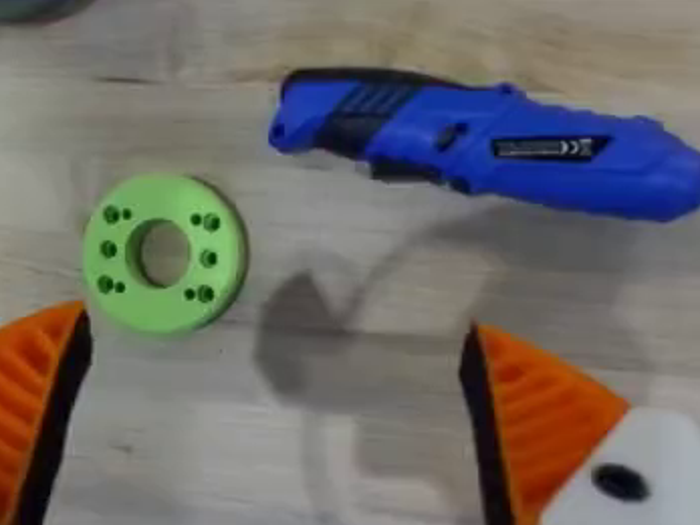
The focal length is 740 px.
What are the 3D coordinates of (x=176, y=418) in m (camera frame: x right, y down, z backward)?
(-0.098, 0.089, -0.408)

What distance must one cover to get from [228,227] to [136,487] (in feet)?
0.528

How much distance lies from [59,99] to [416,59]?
205 millimetres

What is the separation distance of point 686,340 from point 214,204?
24.5cm

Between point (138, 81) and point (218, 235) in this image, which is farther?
point (138, 81)

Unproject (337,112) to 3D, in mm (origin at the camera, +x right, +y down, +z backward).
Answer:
(-7, -74, -367)

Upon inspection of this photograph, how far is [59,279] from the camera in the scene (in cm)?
41.6

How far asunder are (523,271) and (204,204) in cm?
16.9

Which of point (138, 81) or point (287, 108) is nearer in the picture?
point (287, 108)

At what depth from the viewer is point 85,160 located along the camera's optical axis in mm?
416

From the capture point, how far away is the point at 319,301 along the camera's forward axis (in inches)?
15.85

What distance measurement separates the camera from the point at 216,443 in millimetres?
406

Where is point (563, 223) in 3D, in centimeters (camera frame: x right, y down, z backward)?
(10.6, -2.0, -39.3)

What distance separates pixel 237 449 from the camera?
0.404 m

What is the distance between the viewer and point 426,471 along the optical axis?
1.299ft

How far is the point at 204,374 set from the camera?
0.407 metres

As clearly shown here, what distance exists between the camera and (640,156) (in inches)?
13.84

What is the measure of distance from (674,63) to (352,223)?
17.5 cm

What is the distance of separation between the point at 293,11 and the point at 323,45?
0.026 m

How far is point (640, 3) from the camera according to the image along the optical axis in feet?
1.291

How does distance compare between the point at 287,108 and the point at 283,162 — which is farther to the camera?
the point at 283,162
